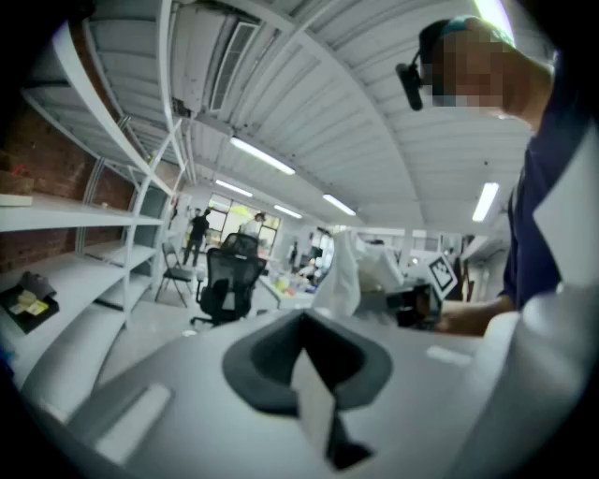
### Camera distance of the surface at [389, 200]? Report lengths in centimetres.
297.4 cm

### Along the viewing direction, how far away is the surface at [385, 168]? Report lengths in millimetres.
2064 mm

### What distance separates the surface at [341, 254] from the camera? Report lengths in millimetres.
192 mm

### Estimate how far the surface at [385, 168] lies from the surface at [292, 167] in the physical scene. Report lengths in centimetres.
161.8 cm

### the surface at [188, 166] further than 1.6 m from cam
yes

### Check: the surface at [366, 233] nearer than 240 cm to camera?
no

